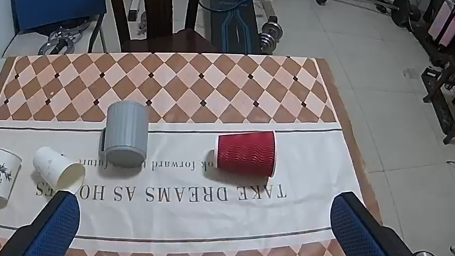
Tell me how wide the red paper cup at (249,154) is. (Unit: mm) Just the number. 106
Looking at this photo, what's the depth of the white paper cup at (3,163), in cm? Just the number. 47.0
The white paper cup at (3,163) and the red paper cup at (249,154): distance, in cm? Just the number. 45.9
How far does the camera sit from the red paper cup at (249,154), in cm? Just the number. 52.6
